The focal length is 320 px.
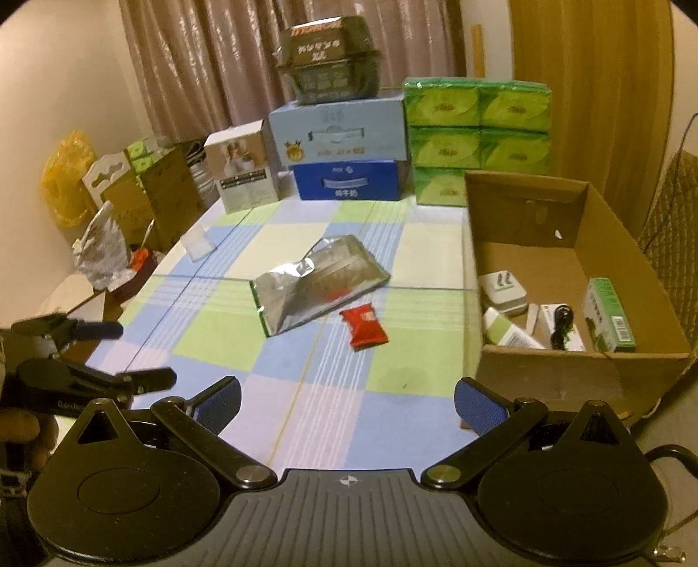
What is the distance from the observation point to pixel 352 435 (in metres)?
0.32

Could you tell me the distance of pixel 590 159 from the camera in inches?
24.61

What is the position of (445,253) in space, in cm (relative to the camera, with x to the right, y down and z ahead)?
(15.8, -7.8, 51.2)

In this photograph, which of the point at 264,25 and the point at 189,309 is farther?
the point at 264,25

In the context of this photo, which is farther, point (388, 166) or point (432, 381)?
point (388, 166)

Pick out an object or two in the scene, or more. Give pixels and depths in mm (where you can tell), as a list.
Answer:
- crumpled silver foil pouch (319, 281): 440 mm
- dark coiled cable (562, 325)
- white adapter (502, 290): 390 mm
- small red packet (363, 327): 406 mm
- green carton (609, 321): 290 mm
- open cardboard box (567, 375): 210 mm

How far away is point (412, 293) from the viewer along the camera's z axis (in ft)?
1.51

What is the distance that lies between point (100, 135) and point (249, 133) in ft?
5.18

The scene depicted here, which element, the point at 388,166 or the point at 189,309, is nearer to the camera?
the point at 189,309

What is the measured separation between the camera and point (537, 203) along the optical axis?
1.428 ft

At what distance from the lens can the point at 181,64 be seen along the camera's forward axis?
1.31 m

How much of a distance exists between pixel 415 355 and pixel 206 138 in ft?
5.91

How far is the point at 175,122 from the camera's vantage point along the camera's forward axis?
162.1cm

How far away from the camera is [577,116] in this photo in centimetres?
56.0

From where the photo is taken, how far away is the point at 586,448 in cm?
5.5

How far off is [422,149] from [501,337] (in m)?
0.43

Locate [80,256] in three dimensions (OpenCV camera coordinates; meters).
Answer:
(-1.054, -0.180, 0.963)

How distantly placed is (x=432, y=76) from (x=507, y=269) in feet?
4.04
